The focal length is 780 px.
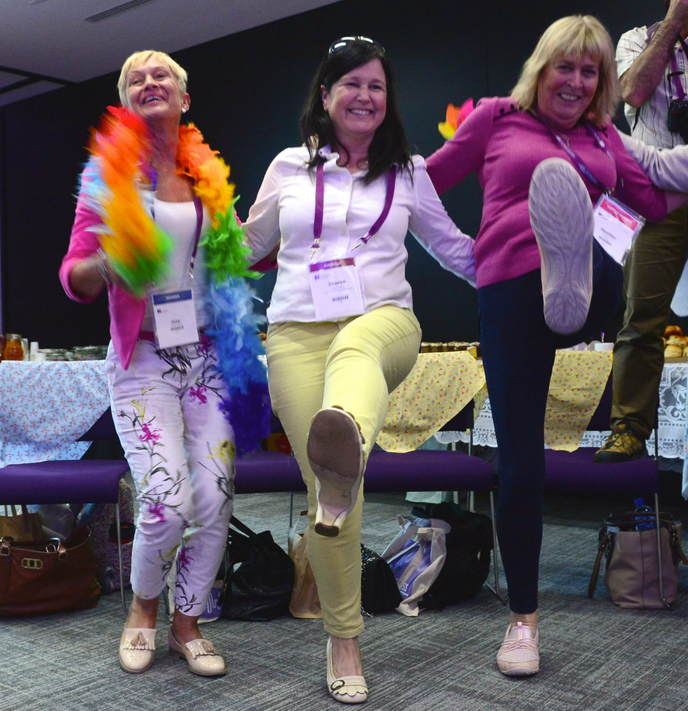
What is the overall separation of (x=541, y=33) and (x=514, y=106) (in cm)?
353

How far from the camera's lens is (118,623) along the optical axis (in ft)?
8.45

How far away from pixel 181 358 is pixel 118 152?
53 centimetres

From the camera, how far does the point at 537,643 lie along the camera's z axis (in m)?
2.06

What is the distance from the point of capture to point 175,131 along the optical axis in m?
2.10

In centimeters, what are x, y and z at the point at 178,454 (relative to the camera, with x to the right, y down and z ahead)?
(-42, 25, 198)

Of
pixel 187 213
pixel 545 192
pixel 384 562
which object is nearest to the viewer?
pixel 545 192

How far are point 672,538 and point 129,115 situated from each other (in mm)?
2267

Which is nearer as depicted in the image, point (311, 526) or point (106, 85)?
point (311, 526)

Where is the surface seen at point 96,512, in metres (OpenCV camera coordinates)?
(-0.99, 0.63, 3.11)

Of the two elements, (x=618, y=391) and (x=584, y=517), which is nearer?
(x=618, y=391)

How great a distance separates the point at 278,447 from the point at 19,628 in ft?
4.54

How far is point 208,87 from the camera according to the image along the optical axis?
717 centimetres

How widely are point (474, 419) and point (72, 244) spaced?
2.04m

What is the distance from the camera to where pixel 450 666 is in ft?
6.91

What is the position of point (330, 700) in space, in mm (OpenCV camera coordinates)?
(-32, 829, 1867)

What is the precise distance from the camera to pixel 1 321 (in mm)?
9008

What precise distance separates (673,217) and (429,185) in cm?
103

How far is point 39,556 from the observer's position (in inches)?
105

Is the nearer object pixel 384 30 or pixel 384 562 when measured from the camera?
pixel 384 562

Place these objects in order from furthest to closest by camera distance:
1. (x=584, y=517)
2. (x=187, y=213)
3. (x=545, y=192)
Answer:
(x=584, y=517) → (x=187, y=213) → (x=545, y=192)

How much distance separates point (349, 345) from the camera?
166 centimetres

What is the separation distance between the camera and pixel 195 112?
728cm
